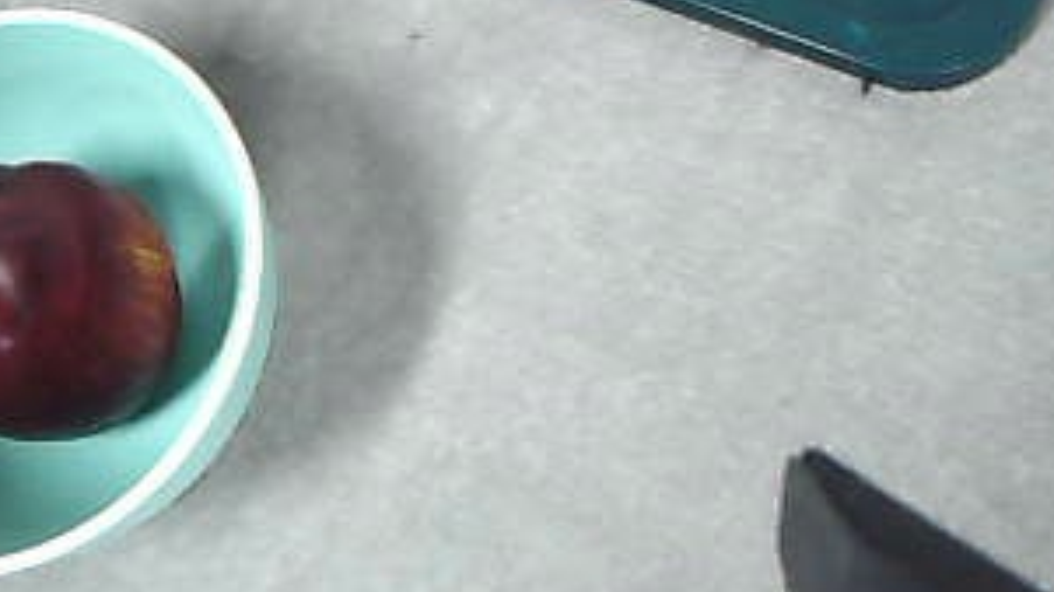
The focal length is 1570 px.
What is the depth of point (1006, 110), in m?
0.333
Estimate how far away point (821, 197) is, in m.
0.337
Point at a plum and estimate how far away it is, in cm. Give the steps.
Location: (26, 296)
Edge pixels: (26, 166), (26, 436)
Apparent span = 436 - 166 = 270 px
Physical span ≈ 5.6 cm
Distance from the camera = focal length · physical span / apparent span = 1570 · 5.6 / 270 = 32.6 cm
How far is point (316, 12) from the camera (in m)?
0.387
